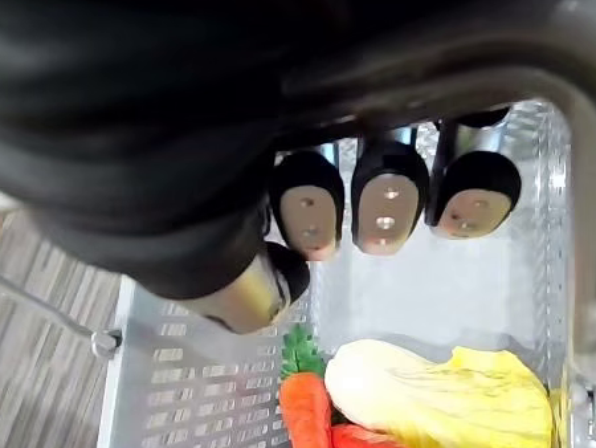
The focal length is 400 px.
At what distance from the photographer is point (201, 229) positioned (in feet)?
0.23

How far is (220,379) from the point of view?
32.3cm

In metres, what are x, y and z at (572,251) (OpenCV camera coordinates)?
(0.049, 0.005, 0.070)

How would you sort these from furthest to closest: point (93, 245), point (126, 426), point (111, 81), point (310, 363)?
point (310, 363) → point (126, 426) → point (93, 245) → point (111, 81)

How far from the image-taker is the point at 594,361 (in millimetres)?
89

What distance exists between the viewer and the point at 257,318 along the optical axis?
105mm

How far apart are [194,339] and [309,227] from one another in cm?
24.1

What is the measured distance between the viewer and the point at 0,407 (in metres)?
0.91

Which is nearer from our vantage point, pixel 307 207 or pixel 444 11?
pixel 444 11

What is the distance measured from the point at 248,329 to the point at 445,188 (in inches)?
2.48

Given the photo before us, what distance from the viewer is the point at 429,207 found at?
0.11m

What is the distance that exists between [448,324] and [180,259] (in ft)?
1.09

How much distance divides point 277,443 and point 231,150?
362 millimetres

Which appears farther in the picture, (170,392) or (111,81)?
(170,392)

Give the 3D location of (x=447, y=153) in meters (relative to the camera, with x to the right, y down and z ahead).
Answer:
(0.038, -0.018, 0.102)

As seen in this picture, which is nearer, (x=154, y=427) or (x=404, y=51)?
(x=404, y=51)

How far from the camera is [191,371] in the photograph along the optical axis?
30.5 centimetres

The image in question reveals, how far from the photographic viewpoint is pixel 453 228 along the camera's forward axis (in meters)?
0.10

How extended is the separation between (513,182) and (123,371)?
0.26m

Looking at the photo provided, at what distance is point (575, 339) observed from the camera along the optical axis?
0.09 meters

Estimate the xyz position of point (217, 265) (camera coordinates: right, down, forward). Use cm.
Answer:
(-1.6, 0.8, 7.9)

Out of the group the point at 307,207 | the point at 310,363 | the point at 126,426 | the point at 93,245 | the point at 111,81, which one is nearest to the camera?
the point at 111,81

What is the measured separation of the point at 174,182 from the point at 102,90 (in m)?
0.02
